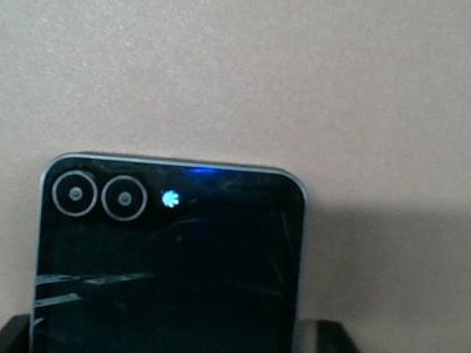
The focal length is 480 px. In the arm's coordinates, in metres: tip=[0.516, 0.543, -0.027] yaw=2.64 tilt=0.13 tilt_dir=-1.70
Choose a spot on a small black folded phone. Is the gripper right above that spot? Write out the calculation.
Small black folded phone: at (166, 292)
Where the gripper would land: (181, 331)
Gap right in the picture ≈ -0.001 m
Gap up in the picture ≈ 0.022 m
Picture right, in the arm's axes = (cos(yaw), sin(yaw)) = (cos(2.64), sin(2.64)) = (-0.877, 0.481)
Picture up, in the arm's axes = (-sin(yaw), cos(yaw)) = (-0.481, -0.877)
Move = gap right × picture right + gap up × picture up = -0.001 × (-0.877, 0.481) + 0.022 × (-0.481, -0.877) = (-0.010, -0.020) m
Goal = tip + move = (0.516, 0.543) + (-0.010, -0.020) = (0.506, 0.523) m
Distance to move = √((-0.010)² + (-0.020)²) = 0.022 m
Lined up (within 0.02 m)? 0.022 ≥ 0.02, so no
